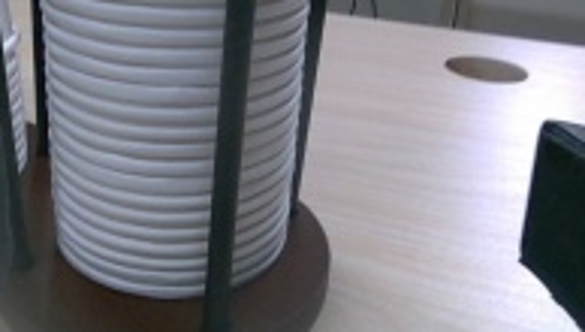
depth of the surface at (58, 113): 17.0 centimeters
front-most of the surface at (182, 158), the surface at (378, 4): the surface at (182, 158)
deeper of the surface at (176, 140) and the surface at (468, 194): the surface at (468, 194)
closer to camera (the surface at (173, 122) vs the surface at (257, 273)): the surface at (173, 122)
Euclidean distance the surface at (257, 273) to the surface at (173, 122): 5.9 centimeters
